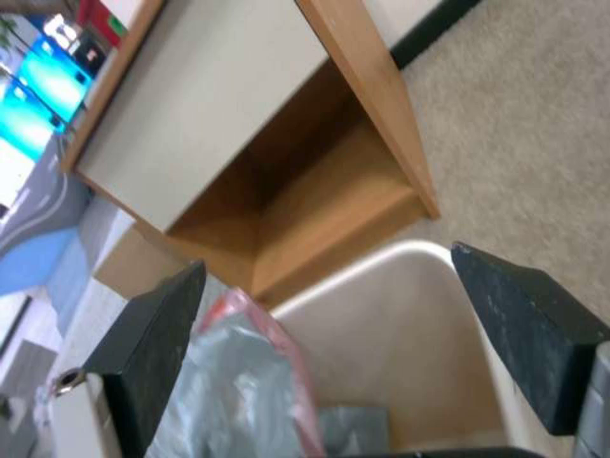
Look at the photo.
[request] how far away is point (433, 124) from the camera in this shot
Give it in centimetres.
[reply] Along the camera's viewing axis, point (433, 124) is 61.9 cm out.
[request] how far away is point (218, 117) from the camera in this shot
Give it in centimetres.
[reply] Along the camera's viewing axis, point (218, 117) is 41.9 cm out.
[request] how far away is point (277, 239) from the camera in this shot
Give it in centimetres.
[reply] Along the camera's viewing axis, point (277, 239) is 68.6 cm out.
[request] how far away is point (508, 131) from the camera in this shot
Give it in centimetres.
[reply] Along the camera's viewing axis, point (508, 131) is 50.4 cm out.
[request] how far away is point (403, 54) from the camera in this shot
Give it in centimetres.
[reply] Along the camera's viewing axis, point (403, 54) is 73.0 cm out.
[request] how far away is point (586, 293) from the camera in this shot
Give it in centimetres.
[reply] Along the camera's viewing axis, point (586, 293) is 35.2 cm out.
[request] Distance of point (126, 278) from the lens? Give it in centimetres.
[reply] The range from the camera to point (126, 278) is 115.0 cm.
